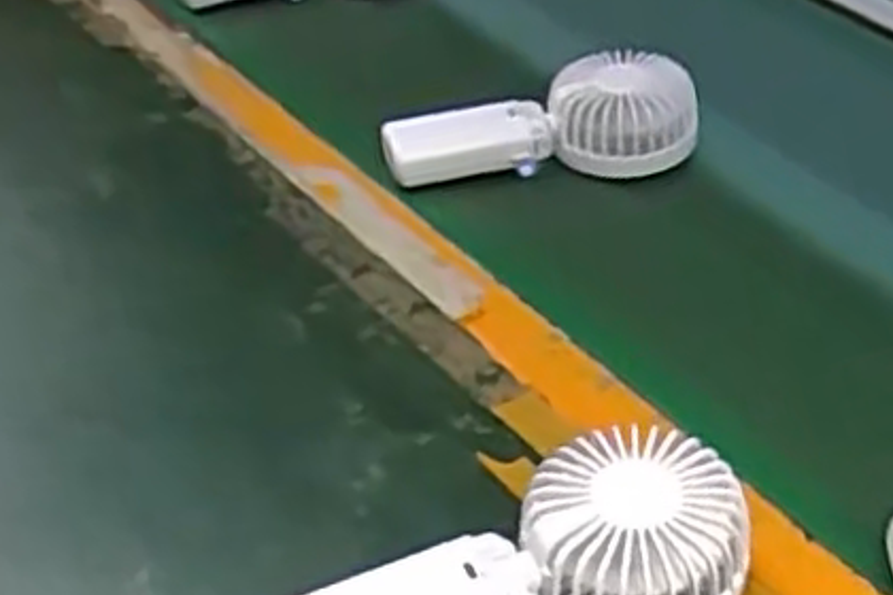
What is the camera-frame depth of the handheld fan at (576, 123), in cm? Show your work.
Edges: (381, 126), (699, 114)
Real span across the view ≈ 18.9 cm
Span in pixels = √((699 - 381)² + (126 - 114)²) = 318 px
Focal length ≈ 1260 px
Depth = focal length × real span / span in pixels = 1260 × 18.9 / 318 = 74.9 cm
